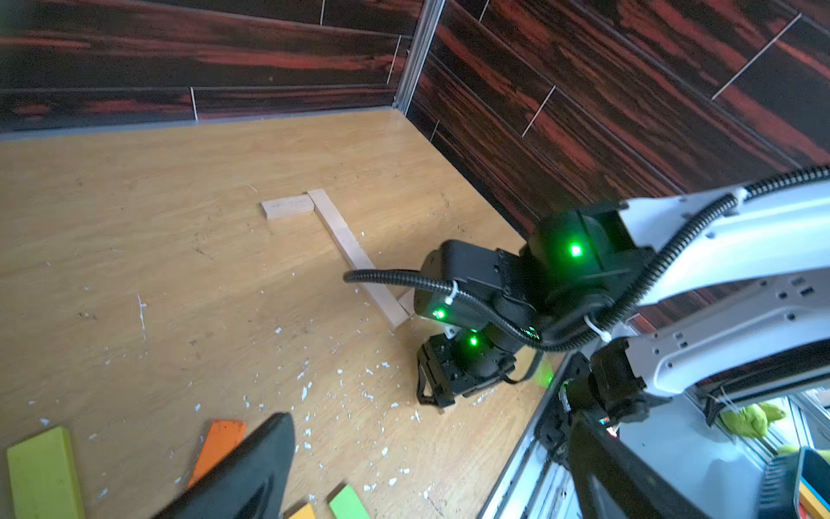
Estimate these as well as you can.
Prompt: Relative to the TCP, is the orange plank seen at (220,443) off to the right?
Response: no

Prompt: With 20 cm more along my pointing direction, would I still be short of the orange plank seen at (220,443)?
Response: no

